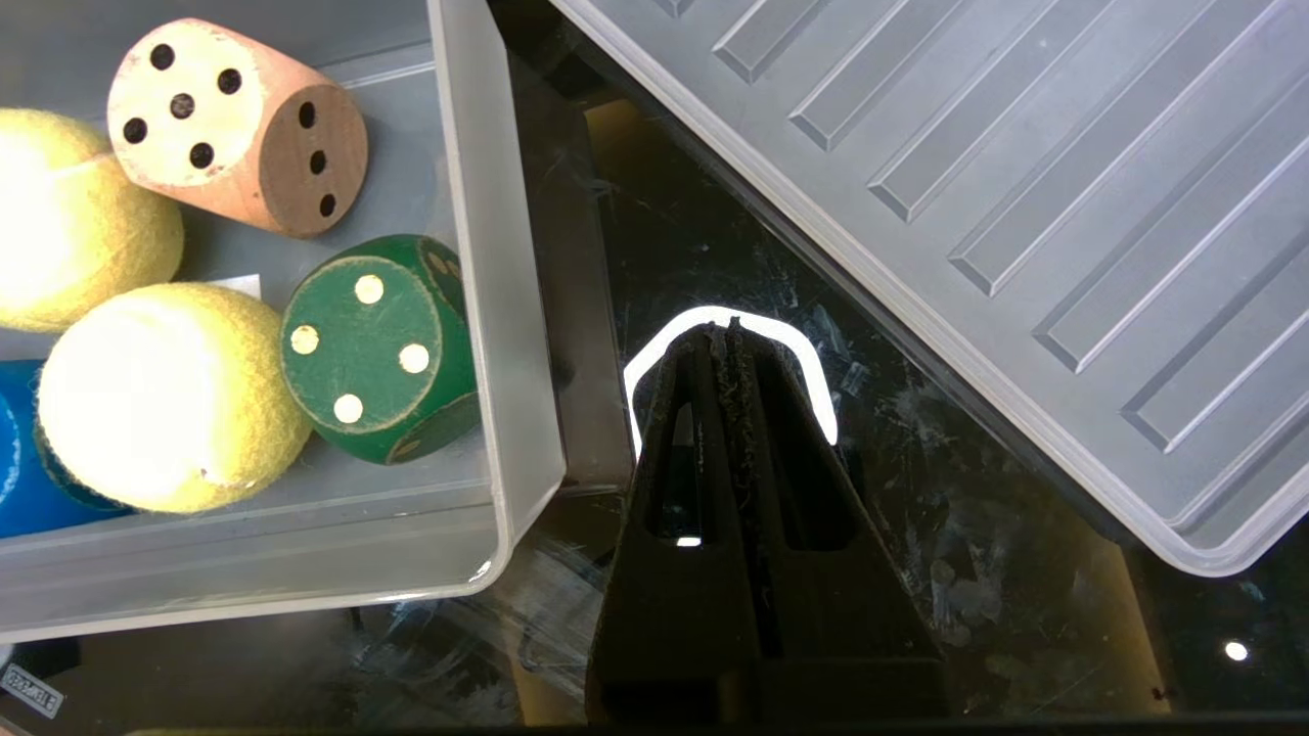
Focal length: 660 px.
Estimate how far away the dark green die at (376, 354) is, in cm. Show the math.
Actual size ≈ 5.7 cm
Edge pixels: (361, 245), (392, 463)
Apparent size = √((392 − 361)² + (463 − 245)²) = 220 px
Depth = focal length × actual size ÷ apparent size = 660 × 5.7 ÷ 220 = 17.1 cm
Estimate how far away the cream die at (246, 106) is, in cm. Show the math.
Actual size ≈ 4.8 cm
Edge pixels: (208, 212), (269, 46)
Apparent size = √((269 − 208)² + (212 − 46)²) = 177 px
Depth = focal length × actual size ÷ apparent size = 660 × 4.8 ÷ 177 = 17.9 cm
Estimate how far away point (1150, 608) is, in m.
0.182
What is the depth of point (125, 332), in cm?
16.4
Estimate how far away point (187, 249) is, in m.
0.225
